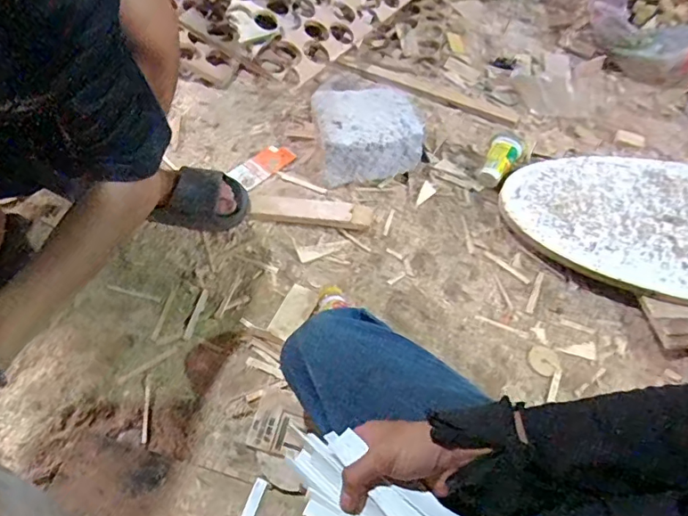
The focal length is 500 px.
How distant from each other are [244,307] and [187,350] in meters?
0.107

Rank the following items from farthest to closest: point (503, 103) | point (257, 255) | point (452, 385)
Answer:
1. point (503, 103)
2. point (257, 255)
3. point (452, 385)

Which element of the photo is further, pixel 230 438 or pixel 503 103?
pixel 503 103

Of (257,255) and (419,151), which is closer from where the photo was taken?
(257,255)

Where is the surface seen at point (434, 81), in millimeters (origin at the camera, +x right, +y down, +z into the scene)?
(212, -417, 1190)

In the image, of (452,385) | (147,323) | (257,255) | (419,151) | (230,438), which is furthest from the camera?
(419,151)

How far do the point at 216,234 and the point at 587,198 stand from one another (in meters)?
0.667

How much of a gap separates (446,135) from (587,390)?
56.3 centimetres

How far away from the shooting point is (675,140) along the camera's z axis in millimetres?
1117

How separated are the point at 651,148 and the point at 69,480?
119.7 centimetres

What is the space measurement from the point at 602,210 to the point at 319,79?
0.663 m

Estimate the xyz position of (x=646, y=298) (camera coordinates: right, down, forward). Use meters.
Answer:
(0.479, 0.065, 0.821)

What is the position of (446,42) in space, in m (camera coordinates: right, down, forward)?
(0.257, -0.542, 1.267)

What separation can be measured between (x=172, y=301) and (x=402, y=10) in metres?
0.957

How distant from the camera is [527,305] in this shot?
829 millimetres

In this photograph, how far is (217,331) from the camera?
2.499 feet

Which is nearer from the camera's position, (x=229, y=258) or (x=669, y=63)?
(x=229, y=258)

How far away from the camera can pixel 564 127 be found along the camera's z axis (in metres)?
1.110

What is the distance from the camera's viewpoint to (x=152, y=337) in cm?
74.1

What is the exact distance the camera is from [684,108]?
47.43 inches

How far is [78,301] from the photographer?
0.788 metres

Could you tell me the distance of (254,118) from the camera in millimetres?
1028

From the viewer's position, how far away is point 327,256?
842mm
